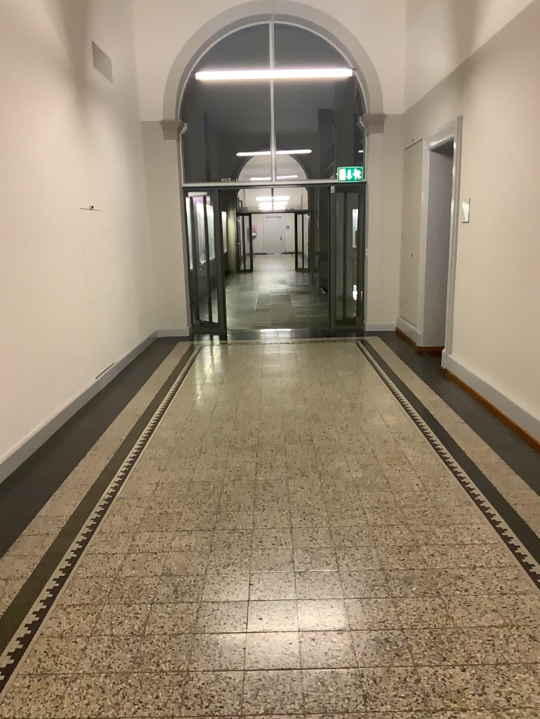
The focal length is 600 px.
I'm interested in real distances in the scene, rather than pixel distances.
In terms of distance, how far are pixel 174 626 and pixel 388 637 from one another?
0.82 meters

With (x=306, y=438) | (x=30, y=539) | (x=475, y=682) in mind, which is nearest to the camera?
(x=475, y=682)

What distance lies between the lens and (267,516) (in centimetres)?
320

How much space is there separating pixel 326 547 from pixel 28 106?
3608mm

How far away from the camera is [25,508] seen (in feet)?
11.0

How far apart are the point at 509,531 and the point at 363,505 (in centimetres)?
75

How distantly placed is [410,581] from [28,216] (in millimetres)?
3467

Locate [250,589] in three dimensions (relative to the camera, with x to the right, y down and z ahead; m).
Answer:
(-0.08, 1.02, 2.55)

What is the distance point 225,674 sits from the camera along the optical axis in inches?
81.7

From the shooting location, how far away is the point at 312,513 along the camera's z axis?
3227mm

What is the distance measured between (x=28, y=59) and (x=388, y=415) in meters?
3.77

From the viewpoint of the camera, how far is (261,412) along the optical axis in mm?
4996

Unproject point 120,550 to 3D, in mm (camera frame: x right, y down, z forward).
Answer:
(-714, 962, 2893)

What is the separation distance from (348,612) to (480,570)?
0.68m

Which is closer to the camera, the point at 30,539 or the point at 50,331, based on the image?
the point at 30,539

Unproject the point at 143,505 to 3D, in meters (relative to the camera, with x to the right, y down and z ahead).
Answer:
(-0.70, 0.87, 3.37)

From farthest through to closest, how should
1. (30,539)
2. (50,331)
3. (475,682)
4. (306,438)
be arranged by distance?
(50,331)
(306,438)
(30,539)
(475,682)

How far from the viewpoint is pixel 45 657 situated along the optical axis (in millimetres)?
2172

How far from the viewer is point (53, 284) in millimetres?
4723

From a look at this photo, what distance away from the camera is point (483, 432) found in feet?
14.4

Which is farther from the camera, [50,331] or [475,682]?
[50,331]

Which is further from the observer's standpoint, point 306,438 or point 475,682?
point 306,438

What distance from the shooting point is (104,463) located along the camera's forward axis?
398 cm
